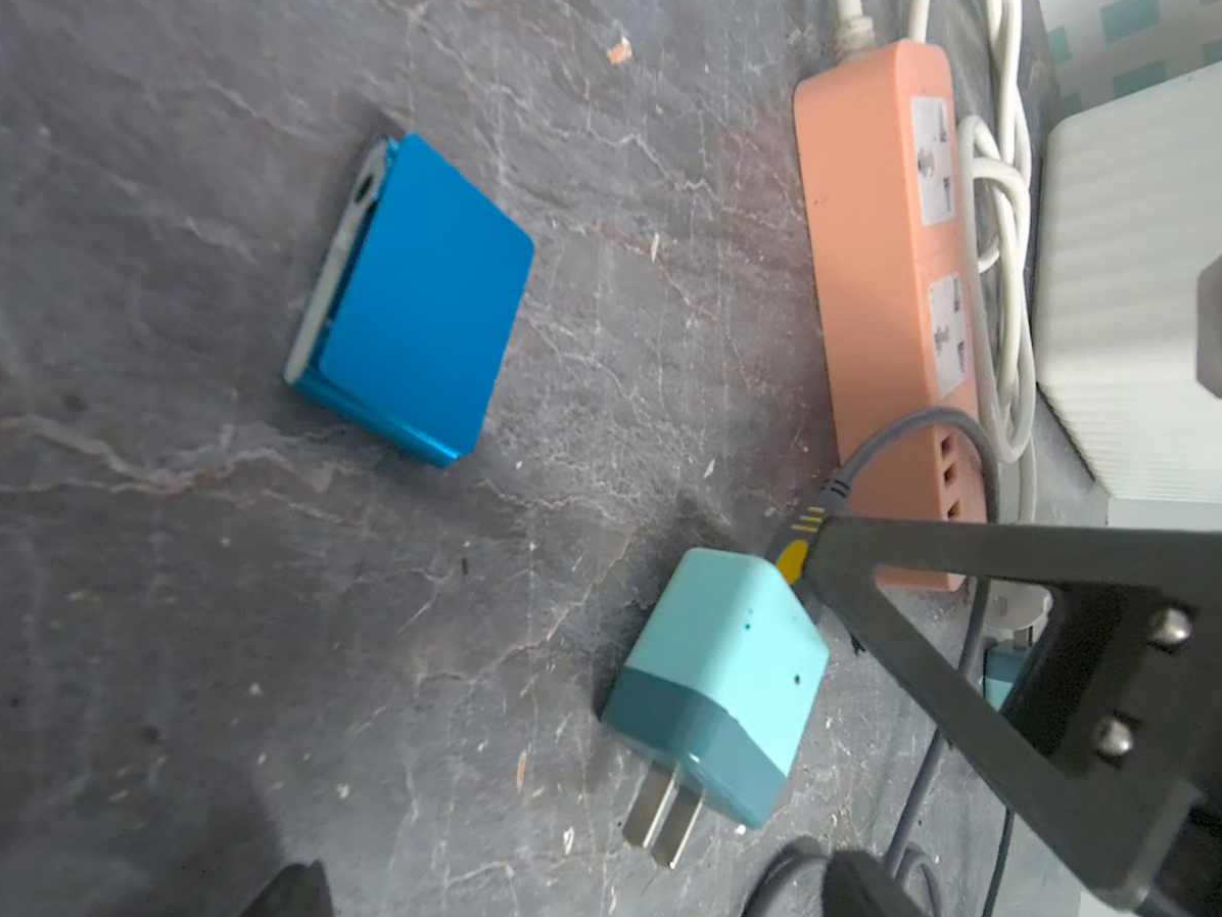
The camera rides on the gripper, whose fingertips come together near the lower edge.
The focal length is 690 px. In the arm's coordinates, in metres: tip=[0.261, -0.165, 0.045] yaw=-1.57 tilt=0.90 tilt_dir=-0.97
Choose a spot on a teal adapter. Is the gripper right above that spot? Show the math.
Teal adapter: pixel (717, 681)
Spot straight below the gripper: (430, 830)
Gap right in the image ≈ 0.053 m
Gap up in the image ≈ 0.019 m
Image right, in the arm's axes = (cos(yaw), sin(yaw)) = (cos(-1.57), sin(-1.57)) = (0.001, -1.000)
Image up, in the arm's axes = (-sin(yaw), cos(yaw)) = (1.000, 0.001)
Move = gap right × image right + gap up × image up = 0.053 × (0.001, -1.000) + 0.019 × (1.000, 0.001) = (0.019, -0.053) m
Target = tip + move = (0.261, -0.165) + (0.019, -0.053) = (0.280, -0.218) m
Length of the move = √(0.019² + (-0.053)²) = 0.056 m
Lined up (within 0.02 m)? 0.056 ≥ 0.02, so no
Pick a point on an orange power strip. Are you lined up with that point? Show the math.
Orange power strip: pixel (888, 183)
Spot straight below the gripper: (430, 830)
Gap right in the image ≈ 0.137 m
Gap up in the image ≈ 0.139 m
Image right, in the arm's axes = (cos(yaw), sin(yaw)) = (cos(-1.57), sin(-1.57)) = (0.001, -1.000)
Image up, in the arm's axes = (-sin(yaw), cos(yaw)) = (1.000, 0.001)
Move = gap right × image right + gap up × image up = 0.137 × (0.001, -1.000) + 0.139 × (1.000, 0.001) = (0.139, -0.137) m
Target = tip + move = (0.261, -0.165) + (0.139, -0.137) = (0.400, -0.302) m
Length of the move = √(0.139² + (-0.137)²) = 0.195 m
Lined up (within 0.02 m)? 0.195 ≥ 0.02, so no
